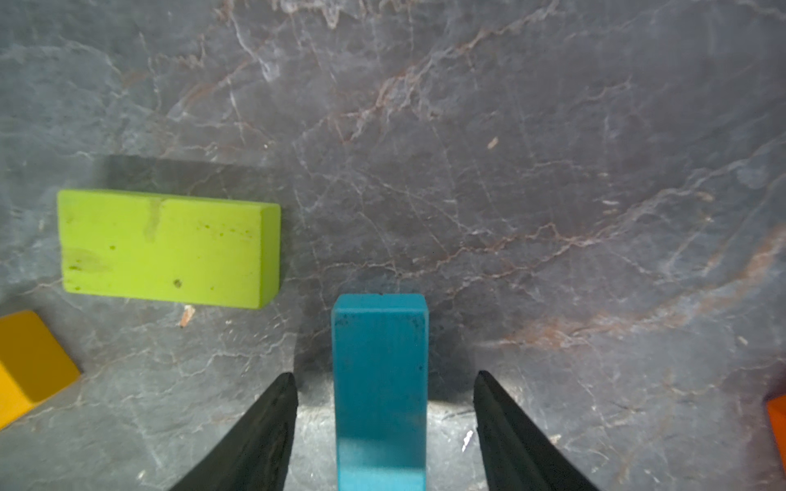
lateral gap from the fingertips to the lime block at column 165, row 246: left: 6.8 cm
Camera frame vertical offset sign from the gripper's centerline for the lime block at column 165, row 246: up
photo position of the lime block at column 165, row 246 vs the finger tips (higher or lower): higher
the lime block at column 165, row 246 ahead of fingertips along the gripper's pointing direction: 1.0 cm
